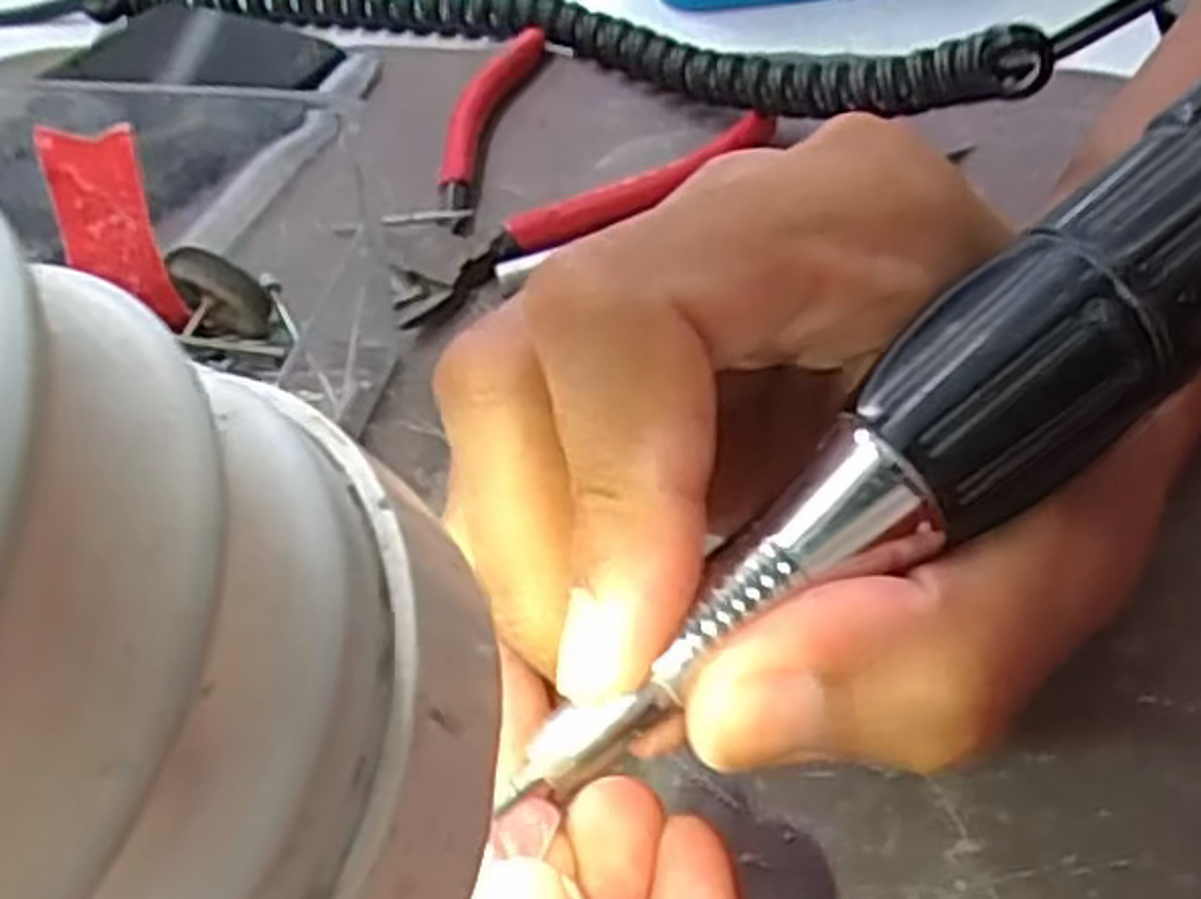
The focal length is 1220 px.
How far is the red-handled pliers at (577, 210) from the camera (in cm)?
32.7
